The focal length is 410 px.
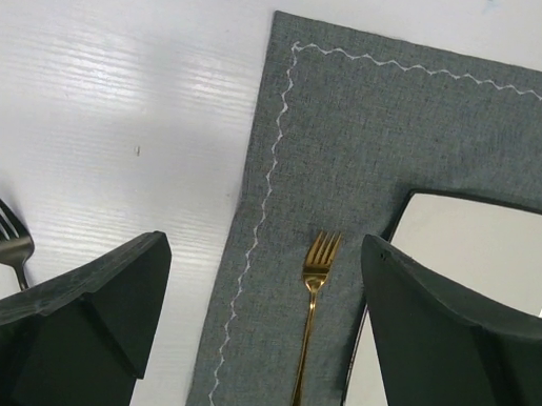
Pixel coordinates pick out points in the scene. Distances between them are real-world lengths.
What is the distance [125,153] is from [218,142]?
64mm

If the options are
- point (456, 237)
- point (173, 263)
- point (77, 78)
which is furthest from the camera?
point (456, 237)

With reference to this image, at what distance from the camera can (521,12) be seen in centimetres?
32.6

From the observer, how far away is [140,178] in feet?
0.958

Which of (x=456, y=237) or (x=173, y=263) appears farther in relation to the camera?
(x=456, y=237)

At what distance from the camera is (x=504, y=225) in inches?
14.69

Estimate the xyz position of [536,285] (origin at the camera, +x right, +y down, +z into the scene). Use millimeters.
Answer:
(265, 82, 405)

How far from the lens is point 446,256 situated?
1.209ft

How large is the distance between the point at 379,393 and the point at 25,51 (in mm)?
397

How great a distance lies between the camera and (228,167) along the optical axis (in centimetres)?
30.5

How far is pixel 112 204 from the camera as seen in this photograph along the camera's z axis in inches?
11.52

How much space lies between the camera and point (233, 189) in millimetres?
311

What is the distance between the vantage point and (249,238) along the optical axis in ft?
1.061

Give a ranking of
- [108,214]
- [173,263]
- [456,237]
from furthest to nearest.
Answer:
[456,237] → [173,263] → [108,214]

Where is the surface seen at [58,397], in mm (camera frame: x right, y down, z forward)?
(-40, 37, 78)

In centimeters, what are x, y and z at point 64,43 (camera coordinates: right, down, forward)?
(-13.0, -10.1, 25.8)

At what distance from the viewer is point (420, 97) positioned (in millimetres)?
325

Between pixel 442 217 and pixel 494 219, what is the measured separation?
58mm

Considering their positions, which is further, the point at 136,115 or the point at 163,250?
the point at 136,115

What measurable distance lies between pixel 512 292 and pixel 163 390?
338 millimetres

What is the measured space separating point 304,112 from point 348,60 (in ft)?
0.166

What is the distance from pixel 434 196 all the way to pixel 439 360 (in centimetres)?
28.2

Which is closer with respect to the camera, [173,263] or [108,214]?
[108,214]
